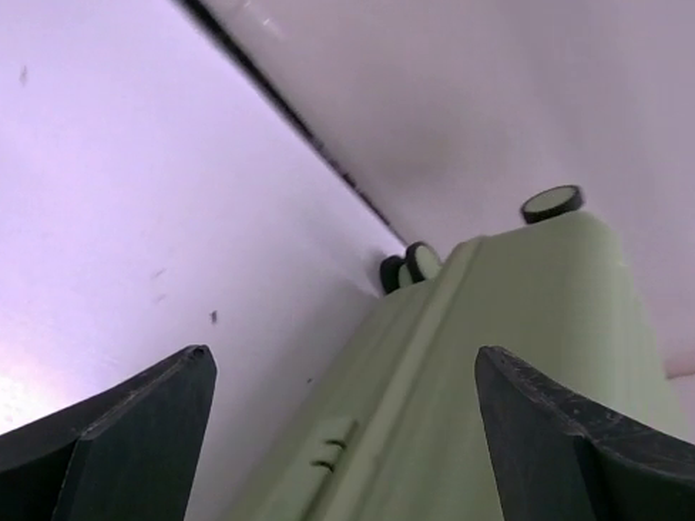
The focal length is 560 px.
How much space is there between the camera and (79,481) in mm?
80

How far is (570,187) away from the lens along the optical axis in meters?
0.493

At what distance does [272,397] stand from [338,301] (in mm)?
134

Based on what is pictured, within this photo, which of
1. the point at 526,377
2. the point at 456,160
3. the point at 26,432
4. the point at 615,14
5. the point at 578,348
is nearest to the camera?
the point at 26,432

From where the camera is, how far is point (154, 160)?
387 mm

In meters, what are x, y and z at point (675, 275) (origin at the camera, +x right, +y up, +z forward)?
(0.424, -0.019, 0.702)

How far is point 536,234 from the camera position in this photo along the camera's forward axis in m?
0.438

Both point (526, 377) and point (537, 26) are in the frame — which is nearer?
point (526, 377)

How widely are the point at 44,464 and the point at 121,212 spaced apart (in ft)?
0.989

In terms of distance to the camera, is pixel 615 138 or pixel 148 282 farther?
pixel 615 138

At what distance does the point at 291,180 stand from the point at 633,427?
1.470 ft

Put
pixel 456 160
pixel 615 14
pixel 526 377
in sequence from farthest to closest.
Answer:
pixel 456 160
pixel 615 14
pixel 526 377

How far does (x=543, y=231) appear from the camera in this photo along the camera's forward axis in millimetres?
435

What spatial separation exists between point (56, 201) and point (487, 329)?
0.886 ft

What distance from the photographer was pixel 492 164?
579 millimetres

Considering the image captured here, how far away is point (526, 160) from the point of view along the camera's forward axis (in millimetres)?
572

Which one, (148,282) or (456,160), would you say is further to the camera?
(456,160)

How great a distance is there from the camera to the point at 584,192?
60.0 cm

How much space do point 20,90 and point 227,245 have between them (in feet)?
0.525

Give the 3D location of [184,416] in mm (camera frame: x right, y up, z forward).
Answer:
(-37, -36, 127)

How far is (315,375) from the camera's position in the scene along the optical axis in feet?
1.506

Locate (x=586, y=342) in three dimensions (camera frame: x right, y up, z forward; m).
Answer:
(0.140, -0.048, 0.318)

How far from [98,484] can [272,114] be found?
18.33 inches
